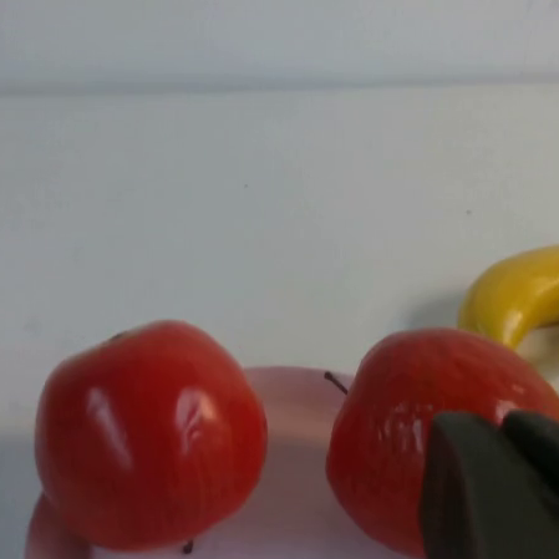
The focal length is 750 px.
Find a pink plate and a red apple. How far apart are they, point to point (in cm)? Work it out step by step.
Pink plate: pixel (291, 544), depth: about 27.6 cm
Red apple: pixel (418, 374), depth: about 21.9 cm
Offset across the image: about 7.4 cm
Depth offset = 27.6 - 21.9 = 5.7 cm
Distance = sqrt(offset across the image^2 + depth offset^2) = sqrt(7.4^2 + 5.7^2) = 9.3 cm
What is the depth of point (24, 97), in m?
0.684
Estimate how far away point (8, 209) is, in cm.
50.3
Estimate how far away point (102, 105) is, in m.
0.664
